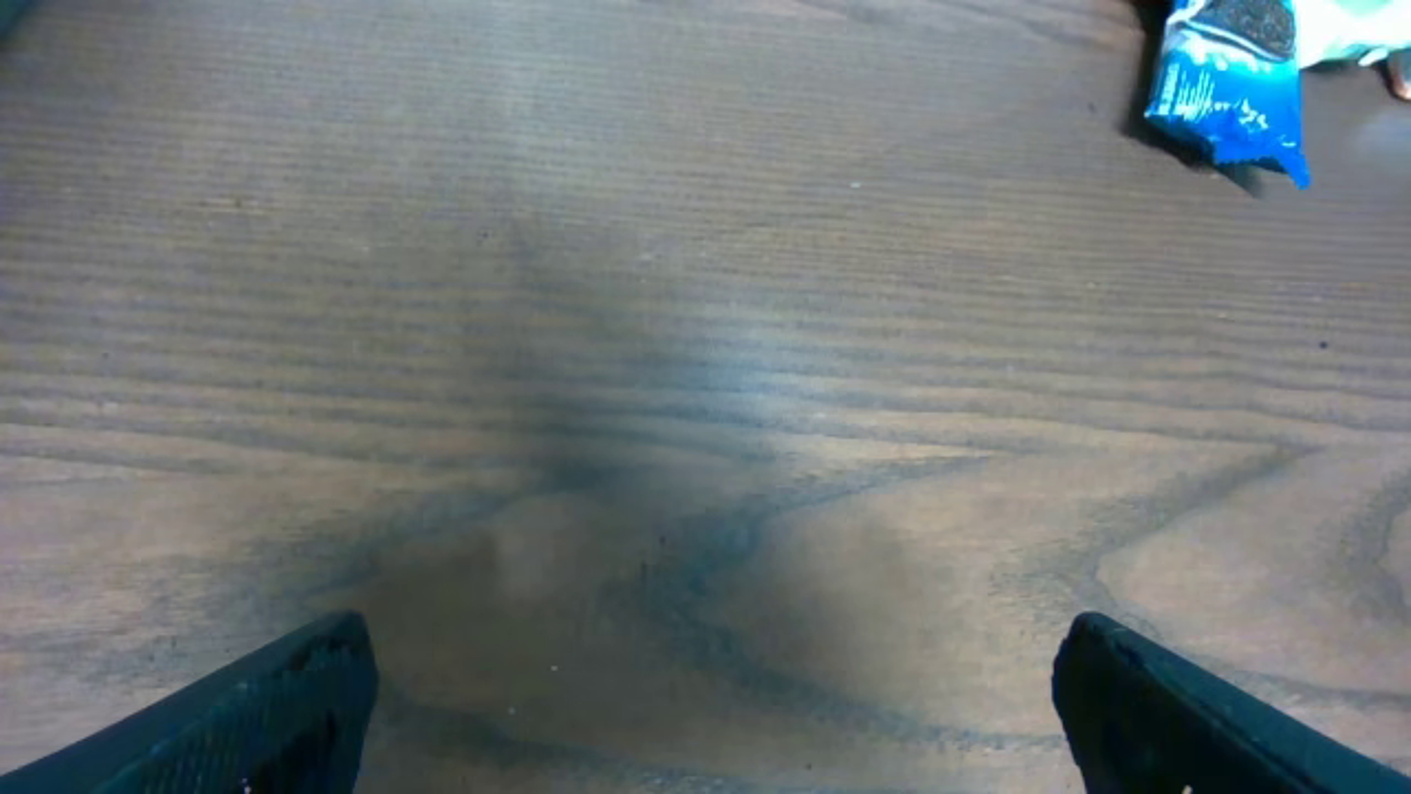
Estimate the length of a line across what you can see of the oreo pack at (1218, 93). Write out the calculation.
Actual span ≈ 5.6 cm
Endpoints: (1154, 93), (1299, 93)
Span in pixels = 1299 − 1154 = 145 px
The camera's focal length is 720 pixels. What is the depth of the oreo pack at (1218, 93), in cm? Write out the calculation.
Depth = focal length × actual span ÷ span in pixels = 720 × 5.6 ÷ 145 = 27.8 cm
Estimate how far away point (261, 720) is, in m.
0.076
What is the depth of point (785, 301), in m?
0.215
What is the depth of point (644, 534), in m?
0.178
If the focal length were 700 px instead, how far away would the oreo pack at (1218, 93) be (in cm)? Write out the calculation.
Depth = focal length × actual span ÷ span in pixels = 700 × 5.6 ÷ 145 = 27.0 cm
